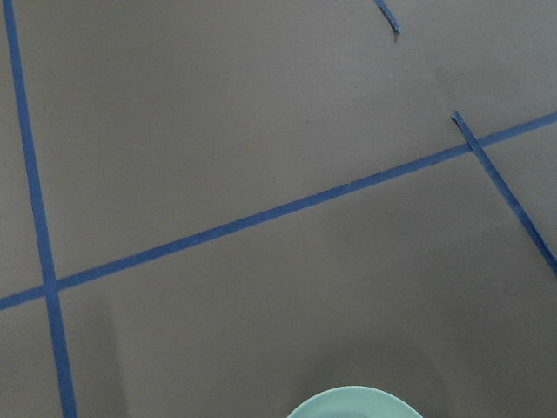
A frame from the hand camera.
<question>So which is further, pixel (523, 270) or pixel (477, 32)?</question>
<answer>Pixel (477, 32).</answer>
<question>Estimate the real-world distance between pixel (323, 387) and pixel (515, 259). Round it.</question>
<answer>20cm.</answer>
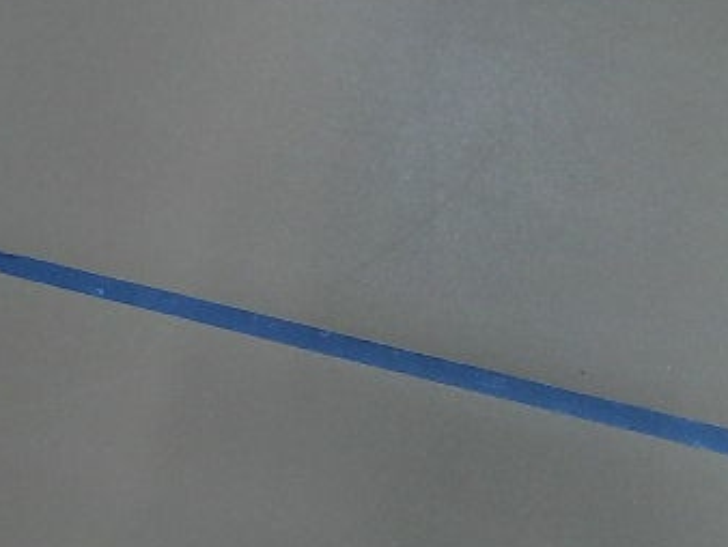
<question>Estimate the real-world distance between pixel (627, 485) and pixel (705, 451). Round it.</question>
<answer>3cm.</answer>
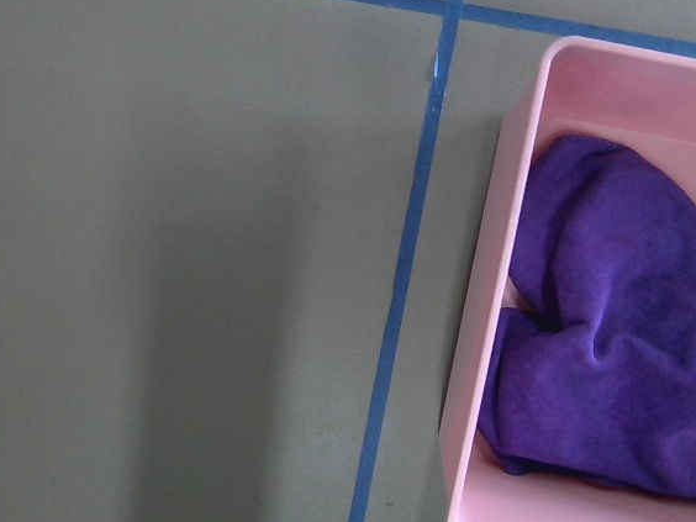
<question>Estimate the real-world distance between pixel (211, 53) and pixel (117, 448). Round it.</question>
<answer>27cm.</answer>
